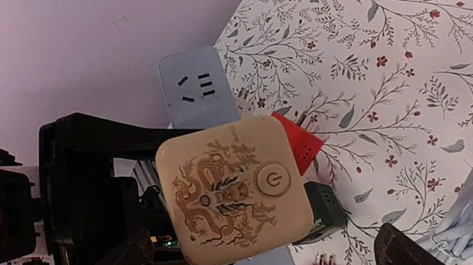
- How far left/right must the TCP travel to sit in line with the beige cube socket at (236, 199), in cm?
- 1.0 centimeters to the left
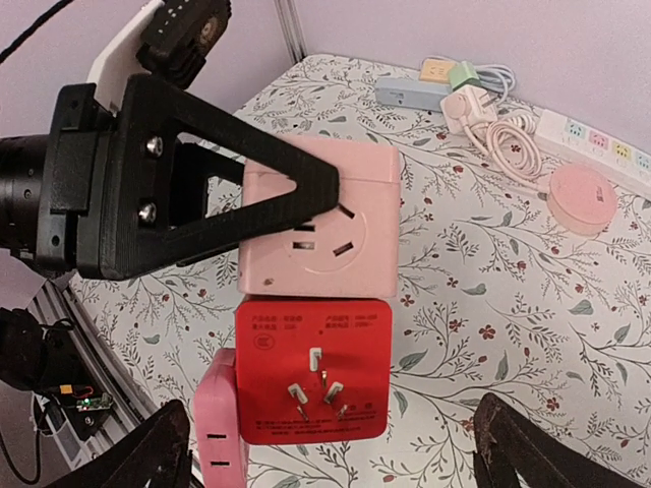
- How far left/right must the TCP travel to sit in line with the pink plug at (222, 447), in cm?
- 4.0 centimeters to the left
